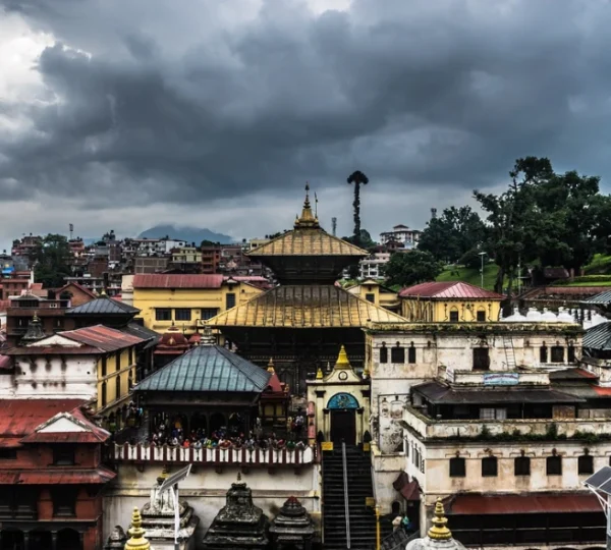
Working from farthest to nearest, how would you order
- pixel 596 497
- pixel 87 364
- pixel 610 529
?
pixel 87 364, pixel 596 497, pixel 610 529

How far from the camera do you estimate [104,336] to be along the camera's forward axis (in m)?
45.0

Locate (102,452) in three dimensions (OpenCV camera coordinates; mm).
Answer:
(-9606, 8403, 35500)

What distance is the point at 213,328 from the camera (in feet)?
165

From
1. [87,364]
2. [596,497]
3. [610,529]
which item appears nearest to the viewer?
[610,529]

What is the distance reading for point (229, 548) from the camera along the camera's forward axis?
32.3 m

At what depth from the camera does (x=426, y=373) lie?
39562 millimetres

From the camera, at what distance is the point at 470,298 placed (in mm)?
77125

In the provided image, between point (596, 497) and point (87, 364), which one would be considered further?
point (87, 364)

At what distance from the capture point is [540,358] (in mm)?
40094

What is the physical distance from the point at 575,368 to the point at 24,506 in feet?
93.0

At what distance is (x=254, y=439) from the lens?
124 ft

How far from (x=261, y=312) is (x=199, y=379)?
42.3 ft

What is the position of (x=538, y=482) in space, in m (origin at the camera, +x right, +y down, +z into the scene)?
(10.48, 9.33, 33.81)

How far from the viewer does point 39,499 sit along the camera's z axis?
34.2m

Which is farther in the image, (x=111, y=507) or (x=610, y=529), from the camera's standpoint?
(x=111, y=507)

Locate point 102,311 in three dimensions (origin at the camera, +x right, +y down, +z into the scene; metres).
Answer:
(-16.68, 2.97, 61.66)

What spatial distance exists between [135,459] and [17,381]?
26.8 ft

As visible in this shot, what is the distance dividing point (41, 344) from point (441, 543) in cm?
2721

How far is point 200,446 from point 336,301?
18.1 m

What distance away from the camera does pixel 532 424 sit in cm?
3394

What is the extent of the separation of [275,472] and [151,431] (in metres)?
6.95
